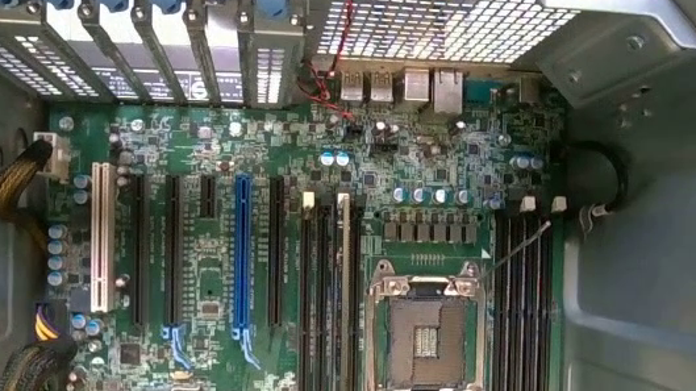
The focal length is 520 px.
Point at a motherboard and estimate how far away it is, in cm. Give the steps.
Pixel: (257, 266)
Edges: (64, 309), (560, 277)
Span in pixels = sqrt((560 - 64)**2 + (309 - 277)**2) = 497 px
True span ~ 31.1 cm
Distance from the camera = focal length * true span / span in pixels = 520 * 31.1 / 497 = 32.5 cm
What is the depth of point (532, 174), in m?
0.332
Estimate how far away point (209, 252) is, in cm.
31.7
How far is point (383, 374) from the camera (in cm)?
32.5
